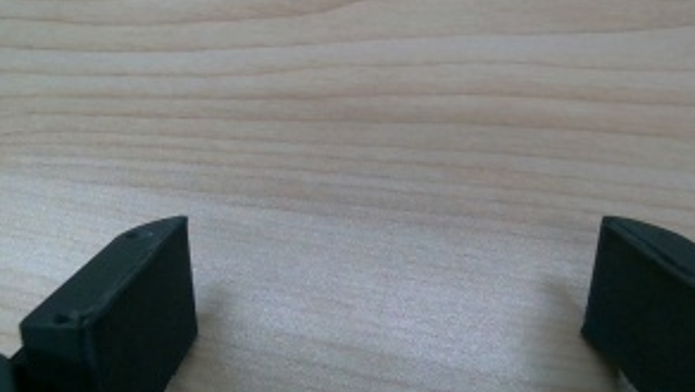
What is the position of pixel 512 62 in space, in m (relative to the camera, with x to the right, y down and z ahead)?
(0.044, -0.035, 0.139)

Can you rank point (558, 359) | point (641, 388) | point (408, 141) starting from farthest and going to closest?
point (408, 141) > point (558, 359) > point (641, 388)

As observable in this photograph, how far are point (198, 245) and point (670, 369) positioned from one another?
88 millimetres

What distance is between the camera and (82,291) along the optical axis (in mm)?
66

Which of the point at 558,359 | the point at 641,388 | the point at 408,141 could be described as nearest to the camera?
the point at 641,388

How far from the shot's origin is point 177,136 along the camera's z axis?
12.6 cm

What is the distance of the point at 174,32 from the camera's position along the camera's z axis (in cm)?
14.5

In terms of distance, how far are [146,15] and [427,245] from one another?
104mm

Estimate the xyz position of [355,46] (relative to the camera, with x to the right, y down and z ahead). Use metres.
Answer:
(0.002, -0.041, 0.142)

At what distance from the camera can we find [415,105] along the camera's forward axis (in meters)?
0.13

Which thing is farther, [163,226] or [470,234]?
[470,234]

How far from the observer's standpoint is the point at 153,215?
0.378ft

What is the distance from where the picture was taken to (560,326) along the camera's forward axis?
0.335 ft

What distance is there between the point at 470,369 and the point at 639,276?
1.42 inches

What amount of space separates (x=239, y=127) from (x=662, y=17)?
0.404ft

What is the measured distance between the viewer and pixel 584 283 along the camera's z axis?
4.21 inches

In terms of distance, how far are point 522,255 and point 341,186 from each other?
1.68 inches

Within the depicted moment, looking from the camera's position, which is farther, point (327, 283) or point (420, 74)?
point (420, 74)

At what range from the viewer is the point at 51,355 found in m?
0.06

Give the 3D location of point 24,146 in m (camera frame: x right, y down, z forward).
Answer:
(-0.078, -0.012, 0.125)

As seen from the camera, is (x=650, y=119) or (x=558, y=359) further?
(x=650, y=119)

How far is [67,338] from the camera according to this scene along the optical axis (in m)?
0.06

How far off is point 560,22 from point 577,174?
0.170ft
